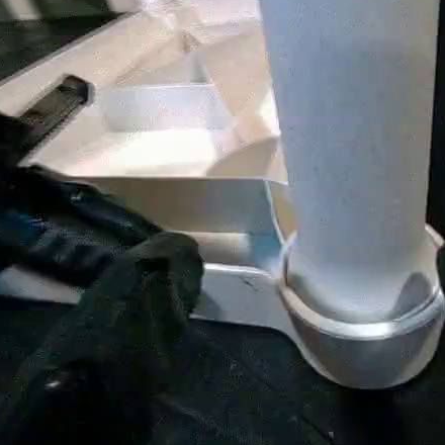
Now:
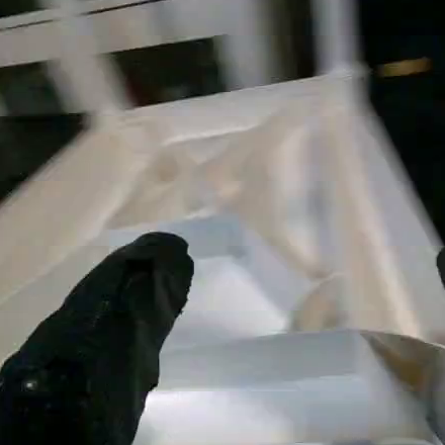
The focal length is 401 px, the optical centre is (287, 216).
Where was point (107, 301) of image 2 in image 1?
on the gripper
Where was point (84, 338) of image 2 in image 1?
on the gripper
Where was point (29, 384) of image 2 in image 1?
on the gripper
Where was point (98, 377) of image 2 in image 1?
on the gripper
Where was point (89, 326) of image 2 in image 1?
on the gripper
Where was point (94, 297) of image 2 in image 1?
on the gripper
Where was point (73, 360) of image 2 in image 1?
on the gripper
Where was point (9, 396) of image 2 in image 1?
on the gripper
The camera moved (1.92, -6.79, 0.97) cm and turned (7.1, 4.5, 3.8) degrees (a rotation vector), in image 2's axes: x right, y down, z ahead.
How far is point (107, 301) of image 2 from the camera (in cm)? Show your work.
Match in image 1: it moves with the camera, so can't triangulate
Estimated depth ≈ 6.7 cm
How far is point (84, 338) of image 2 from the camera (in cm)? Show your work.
Match in image 1: it moves with the camera, so can't triangulate
Estimated depth ≈ 6.0 cm
